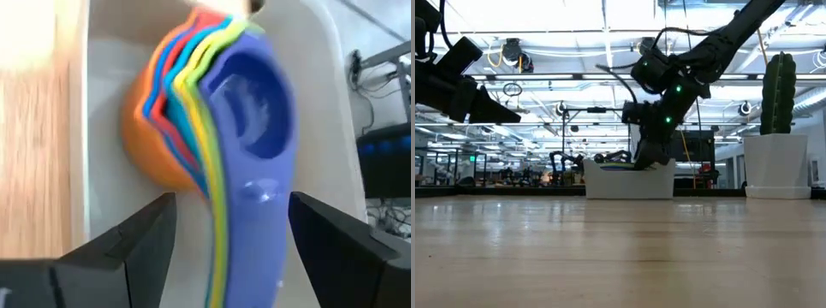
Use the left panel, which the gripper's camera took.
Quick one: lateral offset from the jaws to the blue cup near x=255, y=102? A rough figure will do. right 1 cm
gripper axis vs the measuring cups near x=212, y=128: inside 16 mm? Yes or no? no
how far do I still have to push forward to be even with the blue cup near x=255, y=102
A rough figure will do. 2 cm
